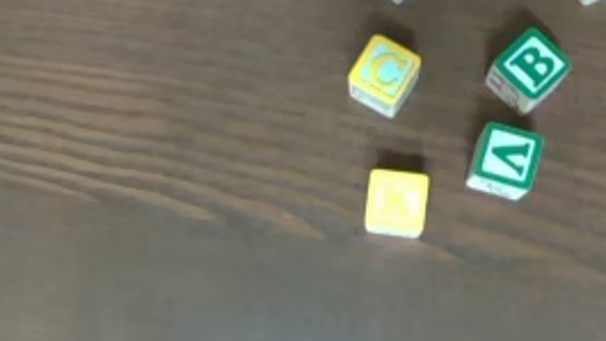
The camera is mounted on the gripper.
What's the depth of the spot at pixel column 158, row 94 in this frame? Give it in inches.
17.5 inches
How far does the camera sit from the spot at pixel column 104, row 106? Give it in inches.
17.5 inches
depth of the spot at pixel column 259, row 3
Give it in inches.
17.7 inches
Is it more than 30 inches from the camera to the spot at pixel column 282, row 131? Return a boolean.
false
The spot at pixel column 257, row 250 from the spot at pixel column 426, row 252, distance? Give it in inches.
3.7 inches
